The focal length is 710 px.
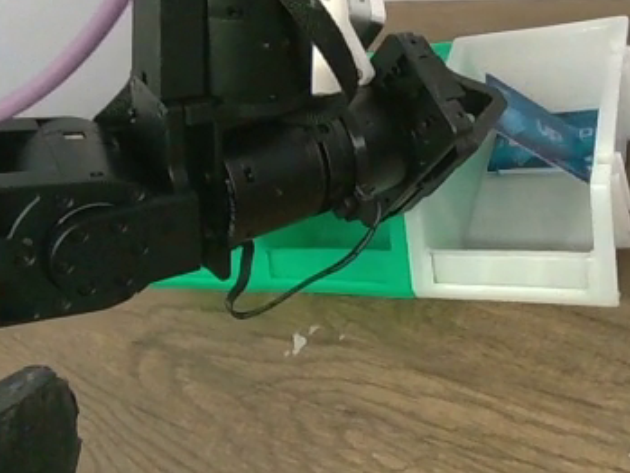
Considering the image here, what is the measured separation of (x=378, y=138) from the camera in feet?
1.105

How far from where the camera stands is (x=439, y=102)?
332mm

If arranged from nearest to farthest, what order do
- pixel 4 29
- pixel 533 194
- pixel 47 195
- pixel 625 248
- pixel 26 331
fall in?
pixel 47 195 → pixel 625 248 → pixel 533 194 → pixel 26 331 → pixel 4 29

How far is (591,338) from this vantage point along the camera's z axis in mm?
388

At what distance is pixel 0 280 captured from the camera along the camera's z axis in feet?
0.846

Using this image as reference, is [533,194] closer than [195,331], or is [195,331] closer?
[533,194]

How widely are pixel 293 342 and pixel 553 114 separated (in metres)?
0.241

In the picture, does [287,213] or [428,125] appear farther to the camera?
[428,125]

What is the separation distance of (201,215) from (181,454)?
242 mm

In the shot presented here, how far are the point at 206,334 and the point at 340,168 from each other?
0.251m

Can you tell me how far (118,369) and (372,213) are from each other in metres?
0.291

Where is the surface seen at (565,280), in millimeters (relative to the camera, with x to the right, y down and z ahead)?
(136, 24, 373)

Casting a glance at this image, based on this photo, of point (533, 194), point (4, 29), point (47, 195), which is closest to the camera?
point (47, 195)

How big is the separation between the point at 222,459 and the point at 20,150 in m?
0.260

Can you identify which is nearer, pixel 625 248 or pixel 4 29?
pixel 625 248

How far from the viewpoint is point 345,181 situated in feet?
1.082

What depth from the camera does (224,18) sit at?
266 millimetres

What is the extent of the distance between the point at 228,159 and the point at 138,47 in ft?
0.186

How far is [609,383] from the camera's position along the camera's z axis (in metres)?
0.368

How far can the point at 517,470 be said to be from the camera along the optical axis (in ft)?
1.200

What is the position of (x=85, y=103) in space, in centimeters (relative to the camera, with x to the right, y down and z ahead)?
(-25.0, -14.7, 79.1)

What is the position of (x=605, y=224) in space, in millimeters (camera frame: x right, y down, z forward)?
(150, -6, 352)

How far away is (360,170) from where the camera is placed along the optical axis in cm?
33.2
